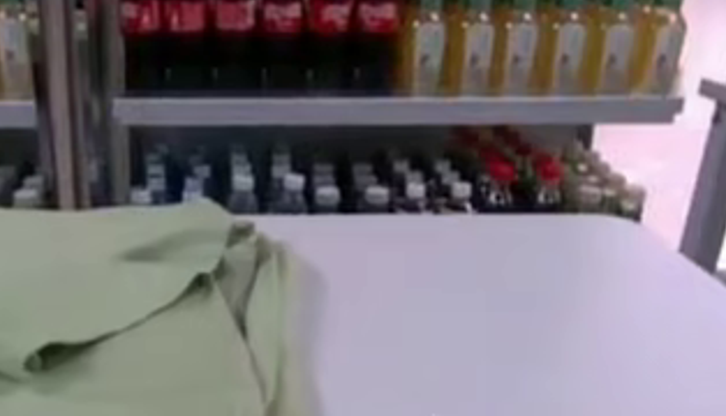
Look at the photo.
Q: Next: the point at x=267, y=202 or the point at x=273, y=412, which is closer to the camera?
A: The point at x=273, y=412
Q: From the camera, how far is the point at x=308, y=373 in mm?
A: 317 millimetres
Q: Depth of the point at x=331, y=176 from the viewer in mm?
A: 1312 millimetres
Q: Quick one: depth of the point at x=206, y=333 in mm?
A: 334 millimetres
Q: For this image, is the camera closer to the point at x=49, y=132 or not, when compared with the point at x=253, y=273? (yes/no)
A: No
Q: What's the as-the-crow-flies distance from the point at x=206, y=333 to the point at x=267, y=202 in mm?
A: 909 millimetres
